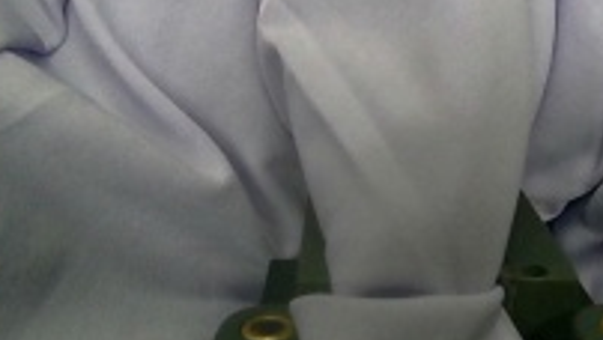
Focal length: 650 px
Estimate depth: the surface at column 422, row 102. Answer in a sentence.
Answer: I'd estimate 3.4 inches.
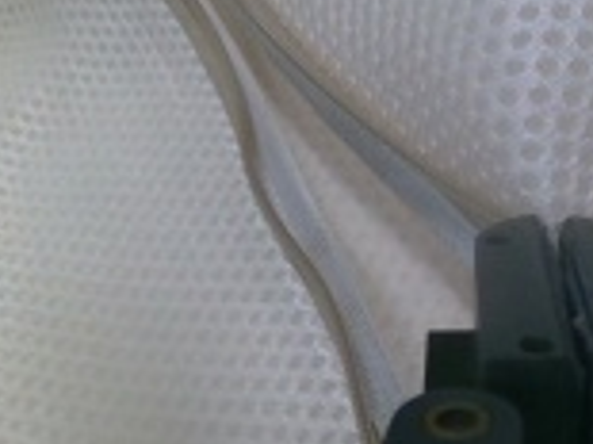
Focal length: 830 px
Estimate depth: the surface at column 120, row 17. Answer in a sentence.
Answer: I'd estimate 7.8 inches.
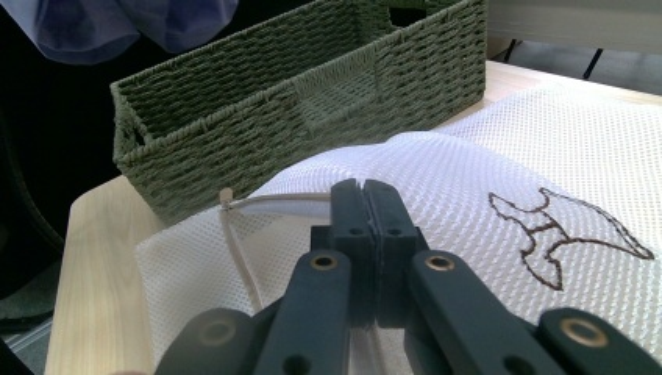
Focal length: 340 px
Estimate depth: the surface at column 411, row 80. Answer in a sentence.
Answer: I'd estimate 13.6 inches.
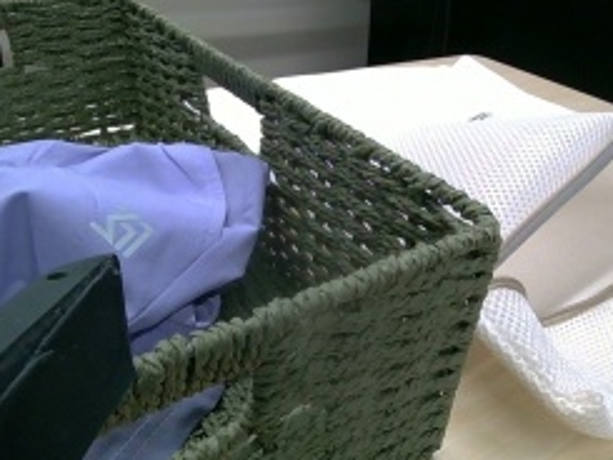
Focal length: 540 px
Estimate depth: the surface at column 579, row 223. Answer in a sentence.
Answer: I'd estimate 14.7 inches.
